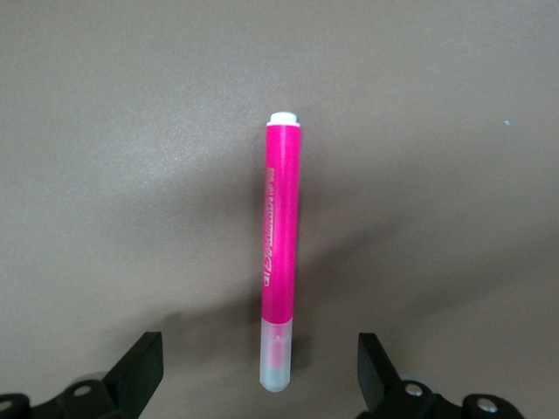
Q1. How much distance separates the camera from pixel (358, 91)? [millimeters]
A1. Roughly 161 millimeters.

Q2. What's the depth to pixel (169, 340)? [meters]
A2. Roughly 0.170 meters.

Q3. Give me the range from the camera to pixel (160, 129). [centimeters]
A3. About 15.7 centimeters from the camera.

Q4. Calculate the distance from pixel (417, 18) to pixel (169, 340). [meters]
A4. Roughly 0.198 meters in a straight line.

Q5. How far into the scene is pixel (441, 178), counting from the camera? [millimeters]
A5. Estimated at 170 millimeters.

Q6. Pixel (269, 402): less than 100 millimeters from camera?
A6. Nope

